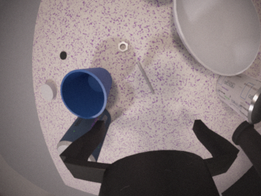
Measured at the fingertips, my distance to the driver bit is eleven centimetres.
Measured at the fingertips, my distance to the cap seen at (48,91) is twenty-three centimetres.
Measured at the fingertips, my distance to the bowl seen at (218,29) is twenty-two centimetres.
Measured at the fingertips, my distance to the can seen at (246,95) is sixteen centimetres.
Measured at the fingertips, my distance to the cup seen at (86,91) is fourteen centimetres.
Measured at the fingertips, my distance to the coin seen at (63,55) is twenty-one centimetres.
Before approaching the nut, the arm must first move five centimetres left and nine centimetres up.
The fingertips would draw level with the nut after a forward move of ten centimetres.
